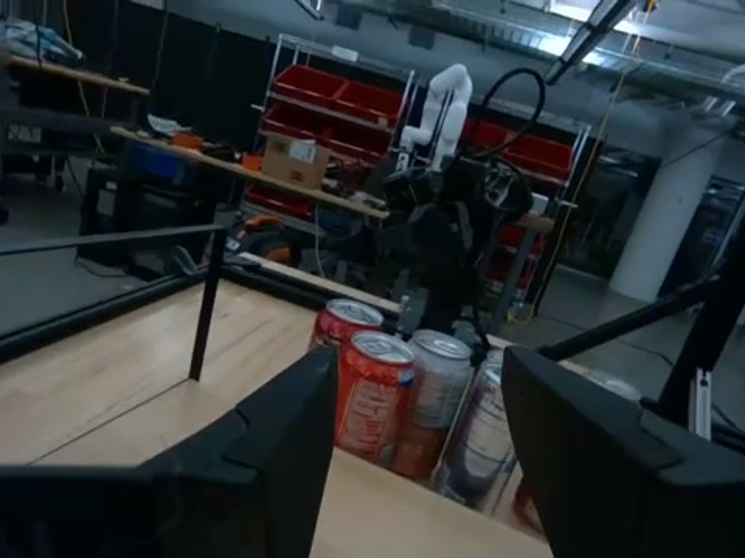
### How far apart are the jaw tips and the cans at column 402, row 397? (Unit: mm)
300 mm

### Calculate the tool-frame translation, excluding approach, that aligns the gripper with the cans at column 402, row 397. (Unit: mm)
right: 7 mm / down: 166 mm

